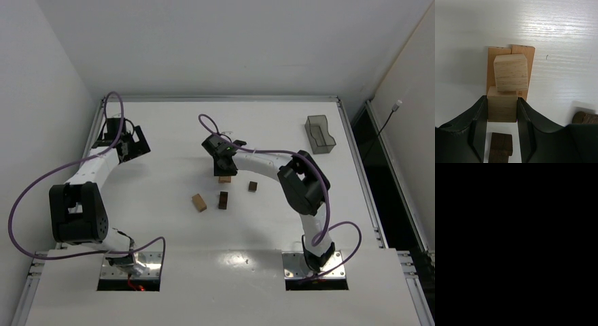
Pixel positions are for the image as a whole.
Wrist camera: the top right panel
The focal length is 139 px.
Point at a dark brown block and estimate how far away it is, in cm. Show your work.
Location: (501, 146)
Edges: (490, 147), (512, 150)
Span in the image = √((512 - 490)² + (150 - 147)²) = 22 px
Physical span ≈ 2.9 cm
Distance from the camera = focal length × physical span / span in the image = 139 × 2.9 / 22 = 18.3 cm
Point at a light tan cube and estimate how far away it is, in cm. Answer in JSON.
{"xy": [501, 109], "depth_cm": 13.6}
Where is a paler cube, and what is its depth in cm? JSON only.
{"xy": [510, 72], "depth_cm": 12.3}
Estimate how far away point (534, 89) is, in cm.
17.7
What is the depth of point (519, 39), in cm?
15.6
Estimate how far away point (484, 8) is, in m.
0.14
